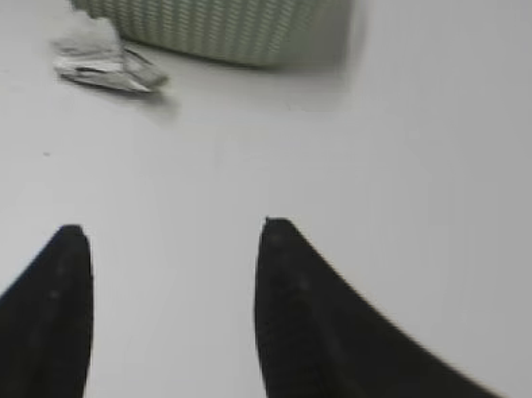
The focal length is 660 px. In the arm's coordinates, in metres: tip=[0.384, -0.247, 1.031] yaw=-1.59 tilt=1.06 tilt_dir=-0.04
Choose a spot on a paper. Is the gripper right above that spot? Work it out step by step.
Paper: pixel (104, 60)
Spot straight below the gripper: below the picture
Offset right in the picture ~ -0.035 m
Offset up in the picture ~ 0.258 m
Picture right, in the arm's axes = (cos(yaw), sin(yaw)) = (cos(-1.59), sin(-1.59)) = (-0.019, -1.000)
Picture up, in the arm's axes = (-sin(yaw), cos(yaw)) = (1.000, -0.019)
Move = offset right * picture right + offset up * picture up = -0.035 * (-0.019, -1.000) + 0.258 * (1.000, -0.019) = (0.259, 0.030) m
New position = tip + move = (0.384, -0.247) + (0.259, 0.030) = (0.643, -0.217) m
Length of the move = sqrt(0.259**2 + 0.030**2) = 0.261 m
Lined up (within 0.02 m)? 0.261 >= 0.02, so no
